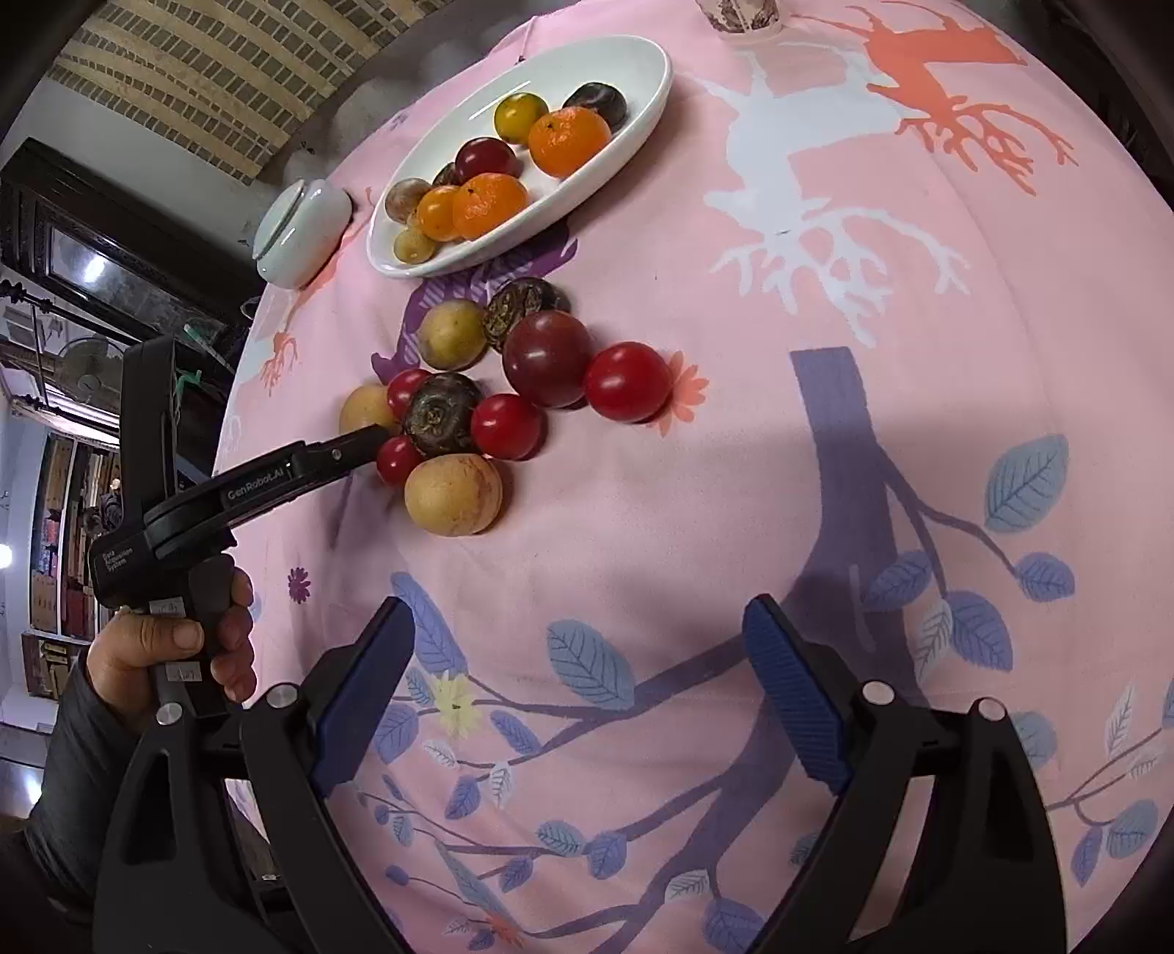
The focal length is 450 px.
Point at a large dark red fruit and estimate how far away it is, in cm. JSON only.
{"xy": [548, 346], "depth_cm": 16.7}
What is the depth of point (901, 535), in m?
0.118
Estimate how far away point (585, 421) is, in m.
0.188
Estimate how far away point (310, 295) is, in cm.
40.2
